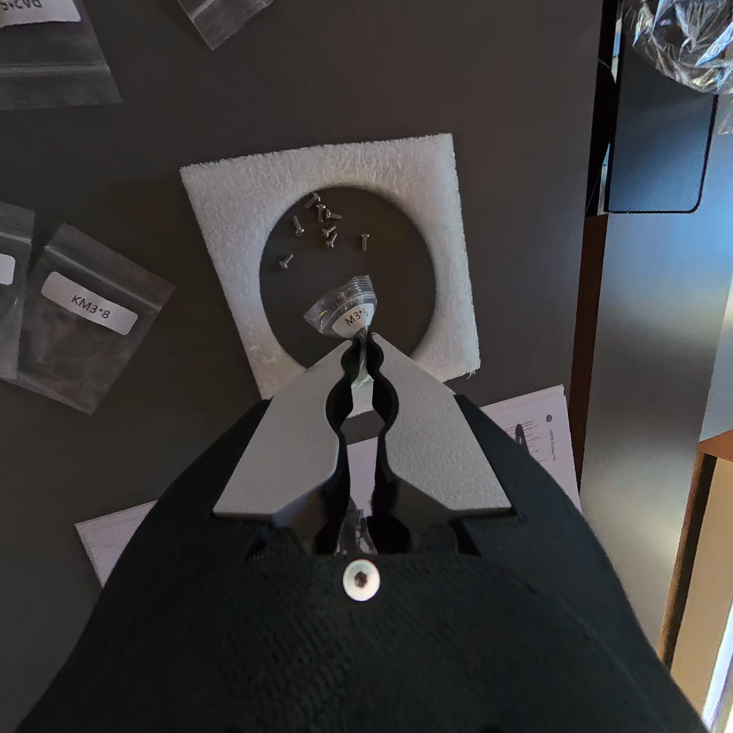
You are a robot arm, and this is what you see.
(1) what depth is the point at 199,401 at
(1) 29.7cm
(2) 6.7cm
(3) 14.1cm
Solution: 3
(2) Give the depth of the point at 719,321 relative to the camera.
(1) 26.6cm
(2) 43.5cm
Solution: 1
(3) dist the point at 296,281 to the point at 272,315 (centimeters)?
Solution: 2.0cm.
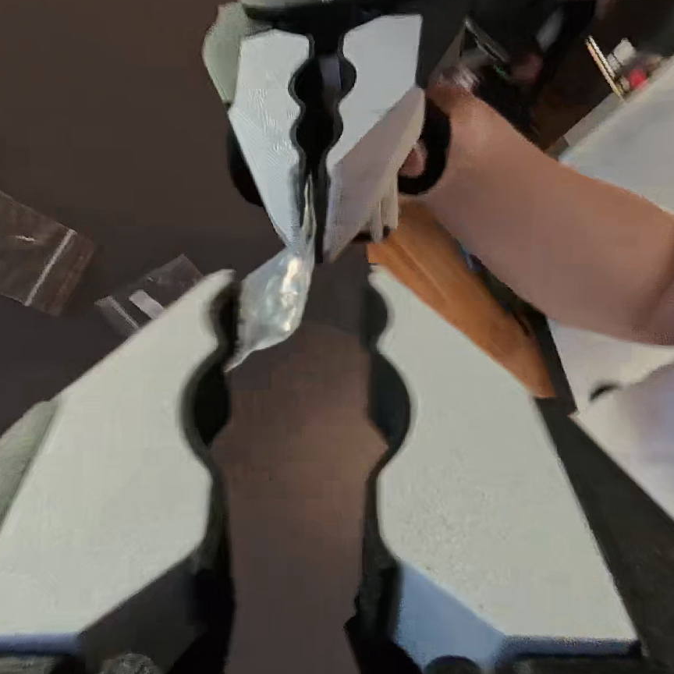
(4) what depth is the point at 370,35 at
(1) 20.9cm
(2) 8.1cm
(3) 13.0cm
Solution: 1
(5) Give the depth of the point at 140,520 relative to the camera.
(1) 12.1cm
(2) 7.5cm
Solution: 2
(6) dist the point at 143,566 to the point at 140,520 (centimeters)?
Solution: 0.7cm.
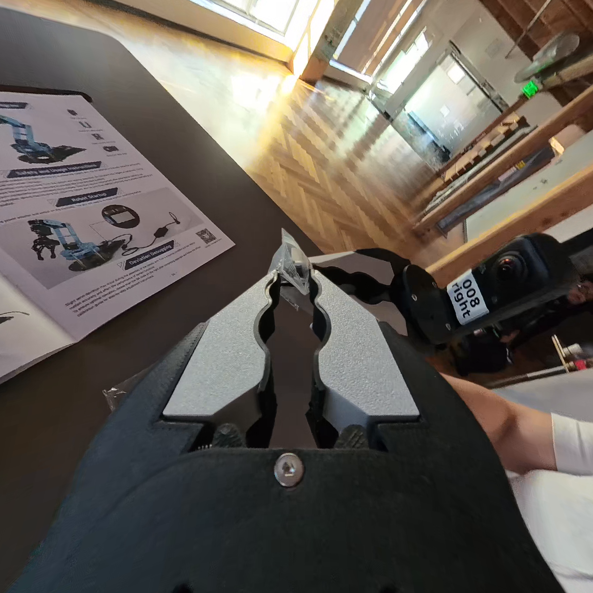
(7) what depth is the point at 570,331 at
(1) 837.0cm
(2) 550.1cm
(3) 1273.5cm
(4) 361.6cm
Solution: 4
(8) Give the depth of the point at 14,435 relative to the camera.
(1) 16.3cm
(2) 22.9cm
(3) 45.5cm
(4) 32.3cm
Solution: 1
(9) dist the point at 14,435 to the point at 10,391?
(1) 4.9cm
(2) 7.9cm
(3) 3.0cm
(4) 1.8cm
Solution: 3
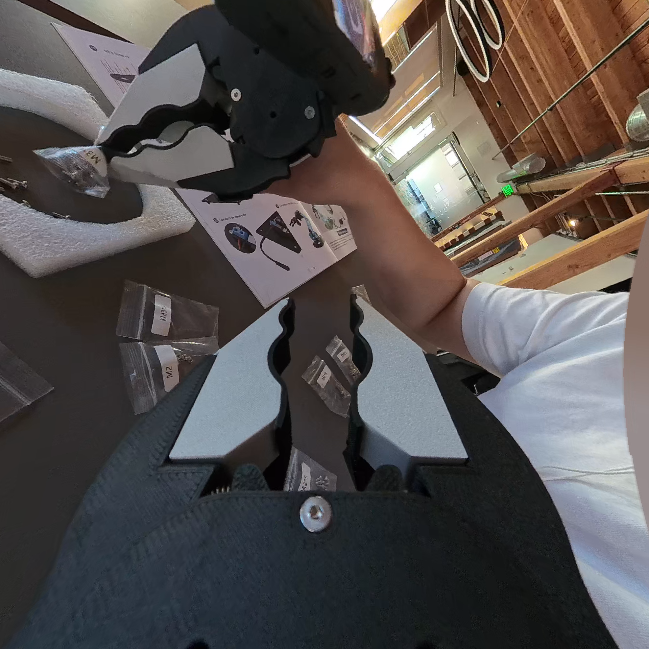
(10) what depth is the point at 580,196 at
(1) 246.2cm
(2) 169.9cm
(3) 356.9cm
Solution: 3
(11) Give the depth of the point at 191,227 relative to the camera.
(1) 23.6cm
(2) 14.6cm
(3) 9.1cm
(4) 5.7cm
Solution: 1
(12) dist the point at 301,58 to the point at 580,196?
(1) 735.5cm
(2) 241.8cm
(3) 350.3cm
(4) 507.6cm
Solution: 4
